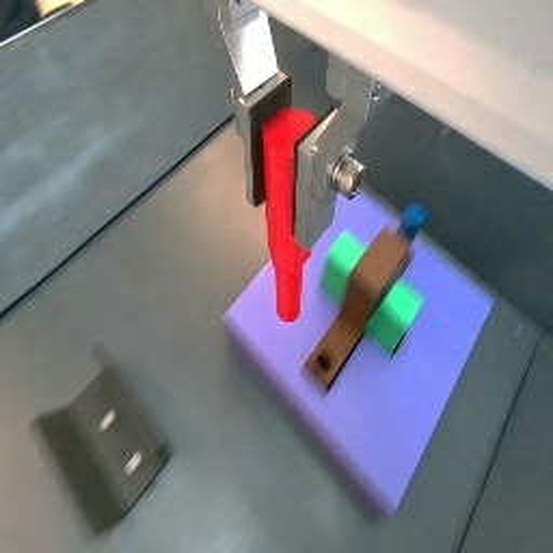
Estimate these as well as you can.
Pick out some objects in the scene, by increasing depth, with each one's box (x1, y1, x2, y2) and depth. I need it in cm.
brown bracket: [307, 229, 410, 389], 32.2 cm
purple block: [225, 194, 493, 516], 34.6 cm
green block: [322, 231, 423, 354], 34.7 cm
black metal bracket: [37, 367, 171, 531], 37.0 cm

